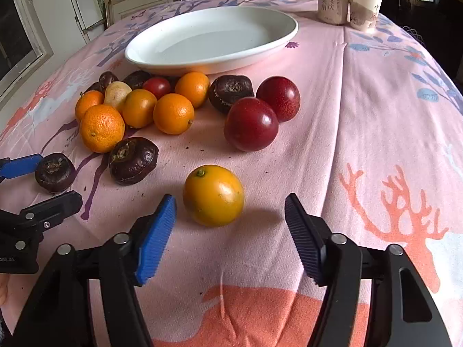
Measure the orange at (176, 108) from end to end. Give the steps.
True size ≈ 3.5 cm
Edge pixels: (164, 132), (183, 96)
Apparent size = √((183 - 164)² + (132 - 96)²) = 41 px
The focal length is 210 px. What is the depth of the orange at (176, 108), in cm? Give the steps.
Depth = focal length · true size / apparent size = 210 · 3.5 / 41 = 17.9 cm
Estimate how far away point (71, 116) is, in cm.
24.3
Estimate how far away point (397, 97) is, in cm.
17.8
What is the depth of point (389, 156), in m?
0.14
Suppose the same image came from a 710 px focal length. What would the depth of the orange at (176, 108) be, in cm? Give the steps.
Depth = focal length · true size / apparent size = 710 · 3.5 / 41 = 60.6 cm
